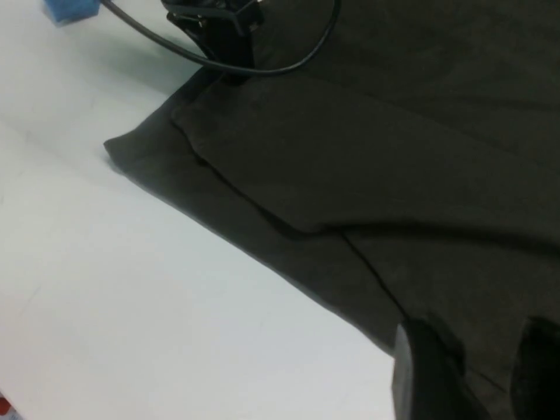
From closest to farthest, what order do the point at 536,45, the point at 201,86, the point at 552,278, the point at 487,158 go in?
the point at 552,278 < the point at 487,158 < the point at 536,45 < the point at 201,86

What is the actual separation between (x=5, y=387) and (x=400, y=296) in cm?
29.0

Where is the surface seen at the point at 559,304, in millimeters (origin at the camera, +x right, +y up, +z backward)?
(170, -58, -324)

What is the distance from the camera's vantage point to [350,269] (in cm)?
36.8

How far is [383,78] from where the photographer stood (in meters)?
0.45

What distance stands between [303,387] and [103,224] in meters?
0.22

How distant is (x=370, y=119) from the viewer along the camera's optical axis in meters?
0.43

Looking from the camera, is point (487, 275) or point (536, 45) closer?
point (487, 275)

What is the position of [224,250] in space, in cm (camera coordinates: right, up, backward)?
(-4.2, -3.1, -40.1)

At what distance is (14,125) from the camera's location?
0.53 meters

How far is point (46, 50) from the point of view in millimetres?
586

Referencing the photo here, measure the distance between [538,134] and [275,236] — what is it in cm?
20.6

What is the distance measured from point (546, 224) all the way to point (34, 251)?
392mm

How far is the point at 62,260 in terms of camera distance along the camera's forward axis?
1.415ft

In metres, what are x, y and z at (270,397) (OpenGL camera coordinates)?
(-0.006, -0.120, -0.336)

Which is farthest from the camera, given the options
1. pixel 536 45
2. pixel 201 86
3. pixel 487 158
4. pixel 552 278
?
pixel 201 86

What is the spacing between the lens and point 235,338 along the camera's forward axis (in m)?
0.36

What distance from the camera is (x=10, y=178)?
19.48 inches

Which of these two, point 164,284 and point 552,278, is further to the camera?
point 164,284

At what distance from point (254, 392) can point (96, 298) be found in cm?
14.8

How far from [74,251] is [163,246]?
0.257 feet

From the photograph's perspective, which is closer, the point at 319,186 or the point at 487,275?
the point at 487,275

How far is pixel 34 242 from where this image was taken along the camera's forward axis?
0.45 metres
